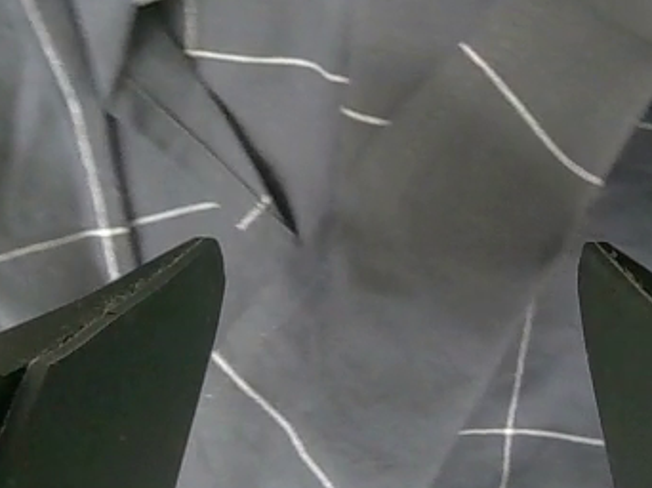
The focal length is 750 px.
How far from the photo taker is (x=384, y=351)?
0.581 ft

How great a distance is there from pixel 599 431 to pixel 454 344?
0.079 m

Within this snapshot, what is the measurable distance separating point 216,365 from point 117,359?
0.319ft

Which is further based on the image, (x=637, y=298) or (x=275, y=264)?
(x=275, y=264)

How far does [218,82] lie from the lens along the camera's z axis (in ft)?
0.651

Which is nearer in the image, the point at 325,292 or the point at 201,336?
the point at 201,336

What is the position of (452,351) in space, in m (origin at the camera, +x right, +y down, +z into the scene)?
(0.029, 0.024, 0.172)

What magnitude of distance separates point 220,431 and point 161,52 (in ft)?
0.327

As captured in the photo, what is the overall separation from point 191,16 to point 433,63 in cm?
6.5

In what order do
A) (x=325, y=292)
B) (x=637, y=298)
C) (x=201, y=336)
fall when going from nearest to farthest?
(x=637, y=298) → (x=201, y=336) → (x=325, y=292)

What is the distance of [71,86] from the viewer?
192 millimetres

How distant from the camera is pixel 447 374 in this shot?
17.4 centimetres

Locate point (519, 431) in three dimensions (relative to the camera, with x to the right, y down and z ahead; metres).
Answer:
(0.058, 0.056, 0.224)

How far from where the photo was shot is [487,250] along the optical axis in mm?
160

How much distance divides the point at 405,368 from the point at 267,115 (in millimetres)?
75

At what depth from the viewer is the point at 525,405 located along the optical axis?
0.723ft

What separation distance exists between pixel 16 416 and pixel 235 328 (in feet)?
0.410

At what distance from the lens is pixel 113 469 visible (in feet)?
0.353

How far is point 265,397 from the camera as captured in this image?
0.196 m

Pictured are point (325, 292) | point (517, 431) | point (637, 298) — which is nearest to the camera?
point (637, 298)

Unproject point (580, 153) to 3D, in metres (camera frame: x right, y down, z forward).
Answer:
(0.051, -0.018, 0.144)

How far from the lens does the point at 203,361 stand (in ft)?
0.477
